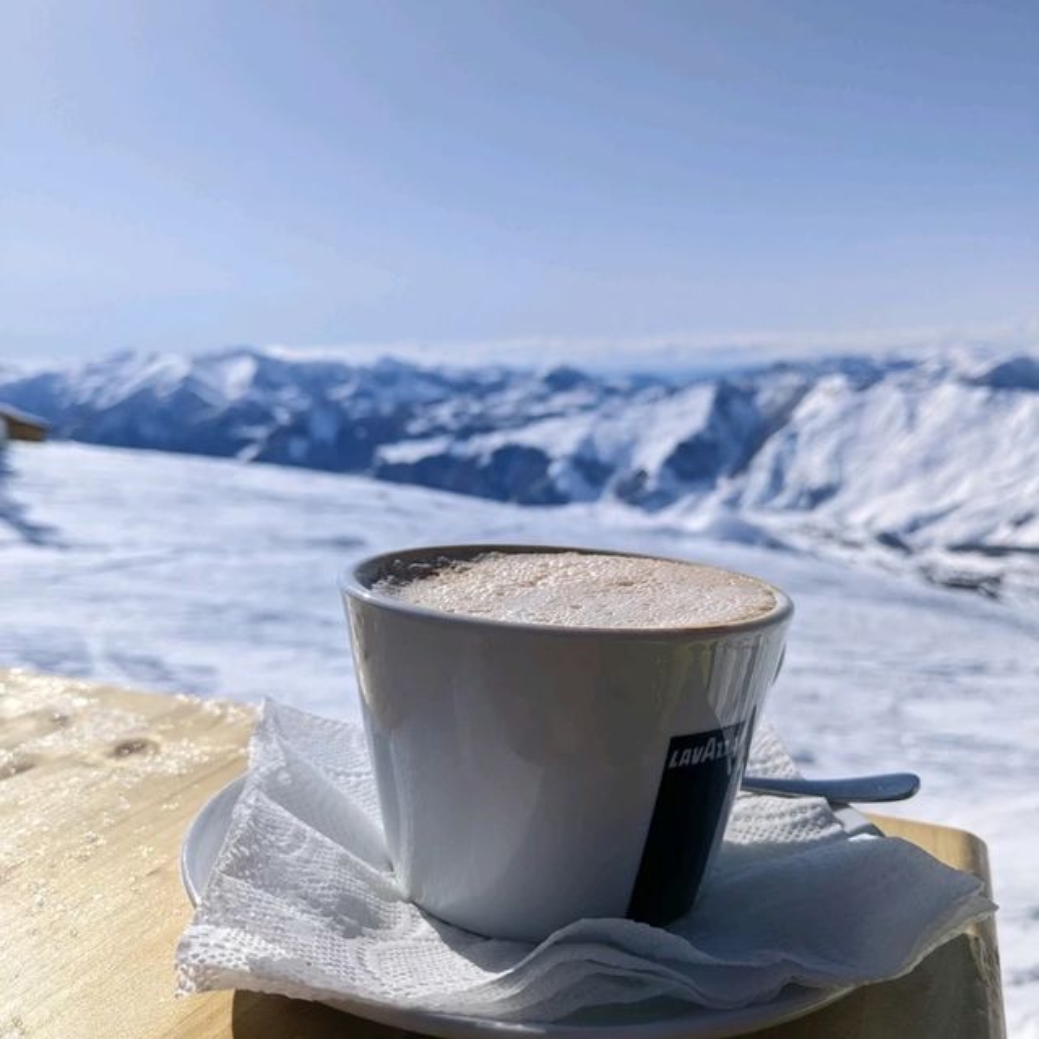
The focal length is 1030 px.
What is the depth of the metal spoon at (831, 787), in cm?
37.1
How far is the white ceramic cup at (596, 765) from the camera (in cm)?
27.3
